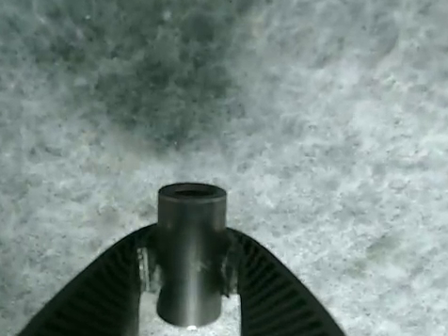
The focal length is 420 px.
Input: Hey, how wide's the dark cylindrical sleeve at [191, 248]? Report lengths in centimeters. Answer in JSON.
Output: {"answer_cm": 1.7}
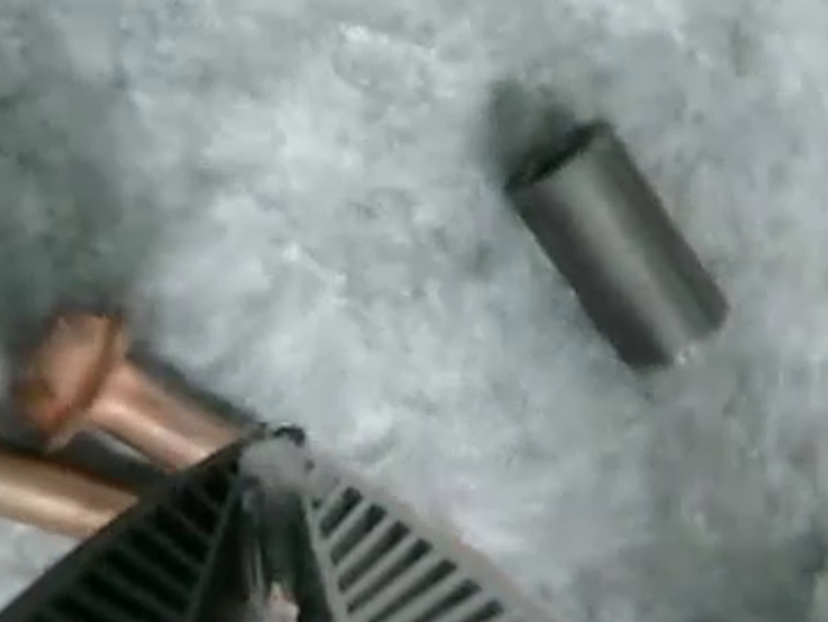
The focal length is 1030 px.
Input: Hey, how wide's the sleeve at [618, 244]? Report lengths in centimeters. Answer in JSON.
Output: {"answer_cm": 1.7}
